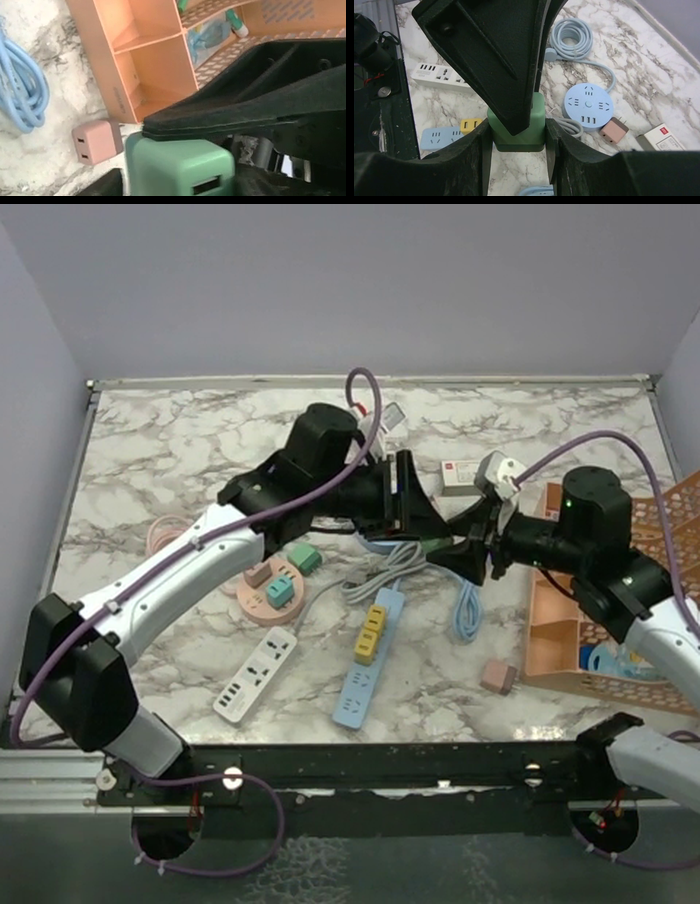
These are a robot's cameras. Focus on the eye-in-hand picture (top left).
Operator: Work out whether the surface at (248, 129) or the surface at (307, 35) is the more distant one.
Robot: surface at (307, 35)
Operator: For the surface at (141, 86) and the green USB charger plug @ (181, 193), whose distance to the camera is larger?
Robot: surface at (141, 86)
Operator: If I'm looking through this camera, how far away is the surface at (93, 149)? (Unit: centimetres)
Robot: 40.3
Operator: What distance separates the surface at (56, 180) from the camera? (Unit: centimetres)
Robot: 39.6
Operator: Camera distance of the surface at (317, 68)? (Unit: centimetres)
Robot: 16.3
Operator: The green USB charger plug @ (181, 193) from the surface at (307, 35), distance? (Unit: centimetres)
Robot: 52.0
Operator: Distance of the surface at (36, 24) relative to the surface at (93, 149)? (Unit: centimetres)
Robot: 13.4
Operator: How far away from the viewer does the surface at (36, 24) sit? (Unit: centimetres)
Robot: 38.4
